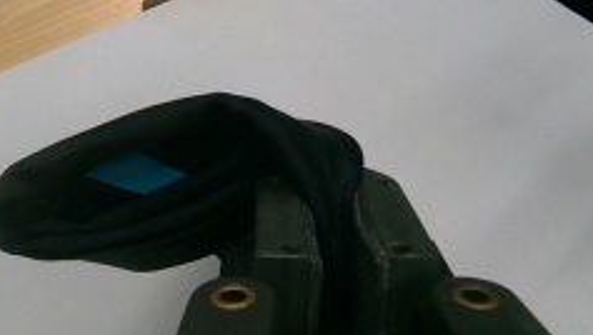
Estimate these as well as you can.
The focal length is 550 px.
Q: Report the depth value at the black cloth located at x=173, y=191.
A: 12.4 centimetres
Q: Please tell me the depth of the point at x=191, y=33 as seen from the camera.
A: 37.9 centimetres
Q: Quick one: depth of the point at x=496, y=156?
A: 35.1 centimetres
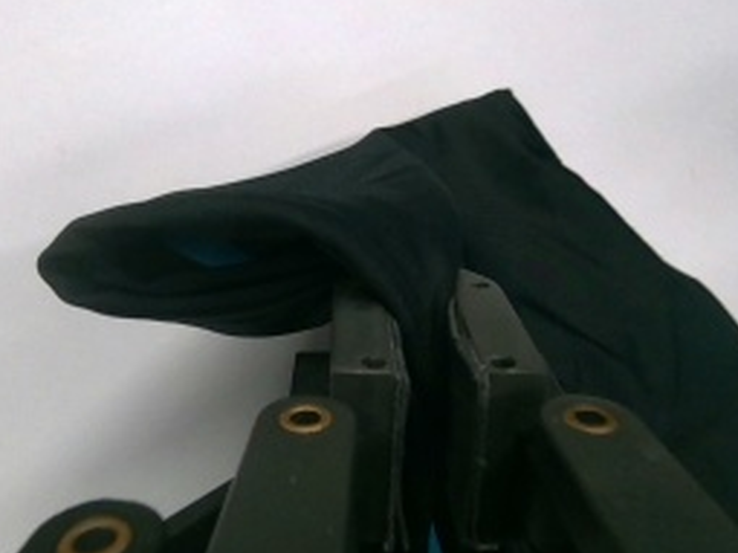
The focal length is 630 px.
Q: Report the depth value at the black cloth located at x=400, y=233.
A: 10.9 centimetres
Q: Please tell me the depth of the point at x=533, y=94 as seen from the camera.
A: 29.4 centimetres
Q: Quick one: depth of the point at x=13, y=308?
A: 18.5 centimetres
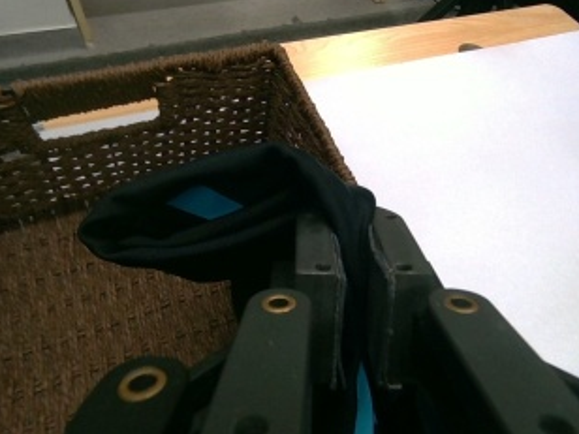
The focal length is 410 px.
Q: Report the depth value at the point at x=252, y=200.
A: 12.6 centimetres
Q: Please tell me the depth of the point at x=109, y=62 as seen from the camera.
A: 132.9 centimetres
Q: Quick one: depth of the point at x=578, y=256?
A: 37.3 centimetres
